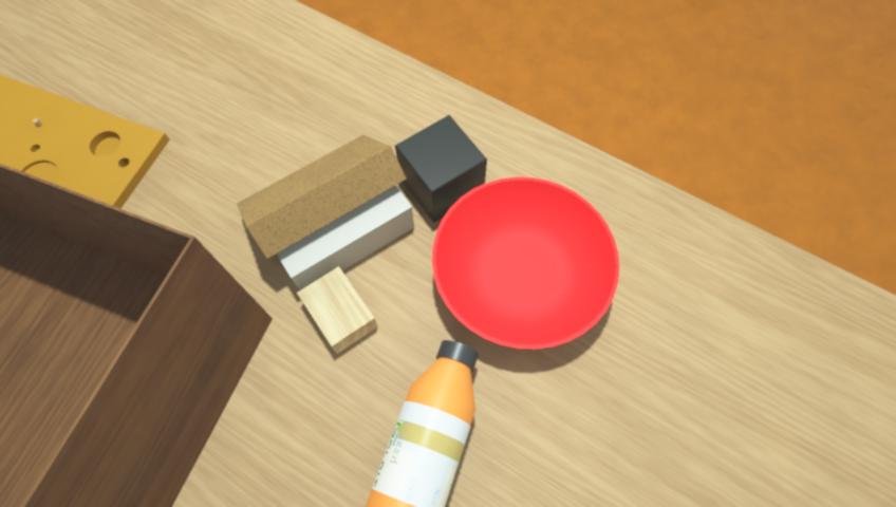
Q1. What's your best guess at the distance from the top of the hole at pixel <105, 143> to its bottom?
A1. 1 cm

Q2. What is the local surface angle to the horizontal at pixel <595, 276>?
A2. 49°

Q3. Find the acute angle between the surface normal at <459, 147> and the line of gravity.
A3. 0°

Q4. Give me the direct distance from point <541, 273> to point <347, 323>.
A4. 17 cm

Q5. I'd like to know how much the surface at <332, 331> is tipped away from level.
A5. 0°

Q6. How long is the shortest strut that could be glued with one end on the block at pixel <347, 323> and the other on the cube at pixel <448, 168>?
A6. 9 cm

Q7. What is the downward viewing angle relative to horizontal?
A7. 66°

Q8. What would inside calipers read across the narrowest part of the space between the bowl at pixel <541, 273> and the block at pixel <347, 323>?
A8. 6 cm

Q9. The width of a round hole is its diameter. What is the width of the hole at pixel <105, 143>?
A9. 3 cm

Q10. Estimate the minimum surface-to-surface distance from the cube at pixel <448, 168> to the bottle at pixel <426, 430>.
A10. 11 cm

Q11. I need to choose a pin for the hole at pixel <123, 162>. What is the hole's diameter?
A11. 1 cm

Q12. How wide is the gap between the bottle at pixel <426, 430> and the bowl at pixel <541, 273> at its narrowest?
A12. 1 cm

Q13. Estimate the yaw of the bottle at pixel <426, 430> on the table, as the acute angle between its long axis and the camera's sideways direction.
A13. 71°

